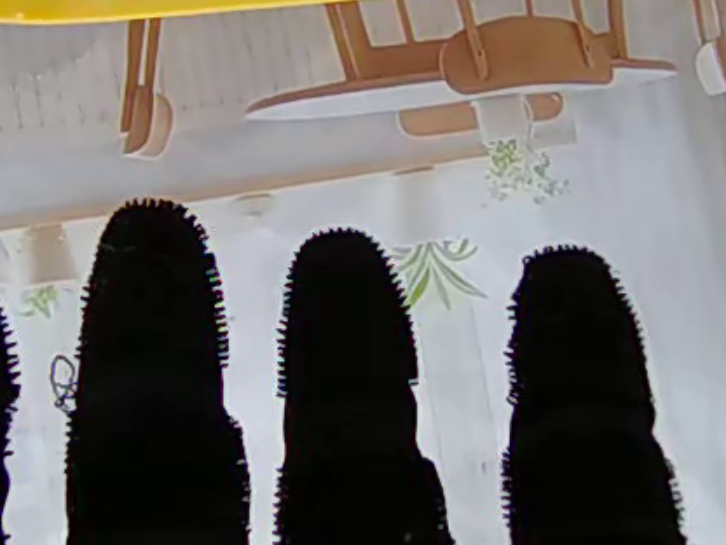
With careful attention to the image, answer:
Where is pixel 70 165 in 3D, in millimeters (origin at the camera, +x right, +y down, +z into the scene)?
(-198, -74, 645)

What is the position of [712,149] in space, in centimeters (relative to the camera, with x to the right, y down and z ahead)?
(32.7, -11.6, 87.9)

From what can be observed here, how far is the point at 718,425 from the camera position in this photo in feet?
2.715

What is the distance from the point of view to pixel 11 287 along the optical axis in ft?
2.069

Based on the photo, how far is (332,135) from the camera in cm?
70.2

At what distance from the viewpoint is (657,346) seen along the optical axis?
79.6 centimetres

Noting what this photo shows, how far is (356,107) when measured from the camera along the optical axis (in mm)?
708

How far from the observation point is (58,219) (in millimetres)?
642

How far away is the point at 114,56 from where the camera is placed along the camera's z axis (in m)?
0.656

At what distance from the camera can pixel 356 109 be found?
708mm

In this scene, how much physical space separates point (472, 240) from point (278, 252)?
0.151m

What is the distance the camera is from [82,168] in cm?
64.8

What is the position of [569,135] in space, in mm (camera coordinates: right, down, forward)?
(169, -113, 769)
